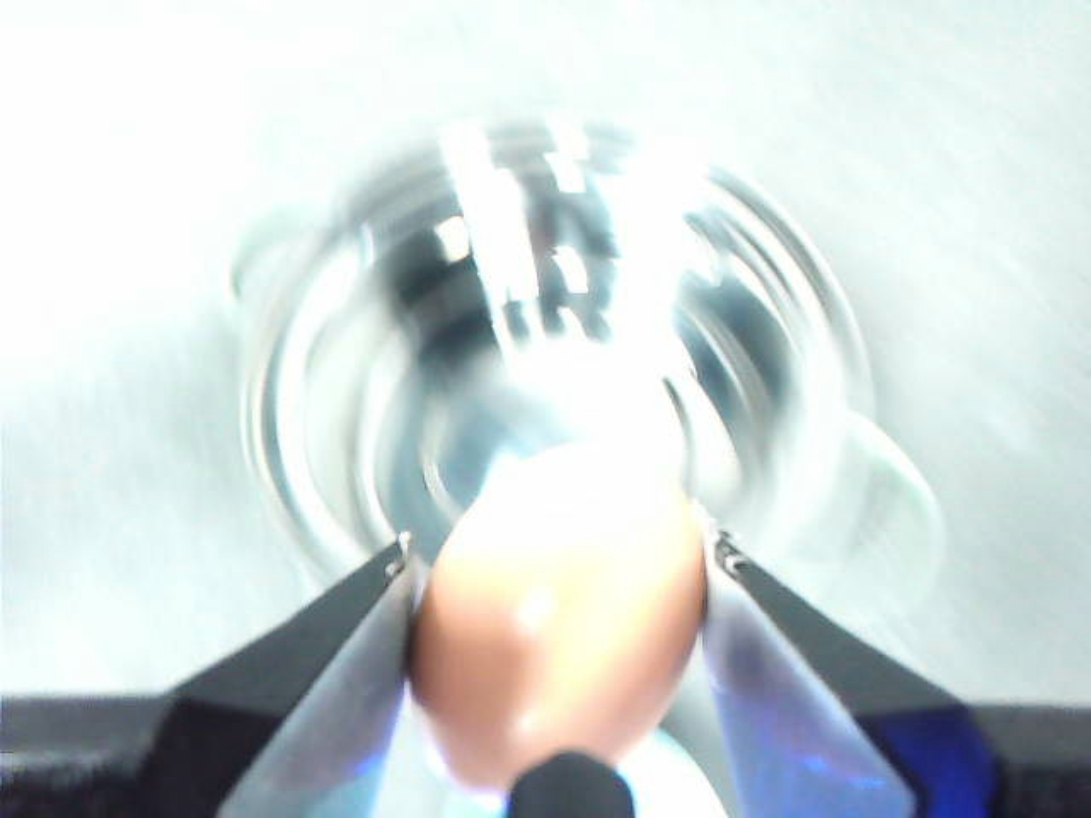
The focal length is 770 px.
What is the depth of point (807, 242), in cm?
46.5
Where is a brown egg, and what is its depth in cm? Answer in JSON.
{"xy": [563, 605], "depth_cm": 10.6}
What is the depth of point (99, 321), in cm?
46.5
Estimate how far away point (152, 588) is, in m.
0.41
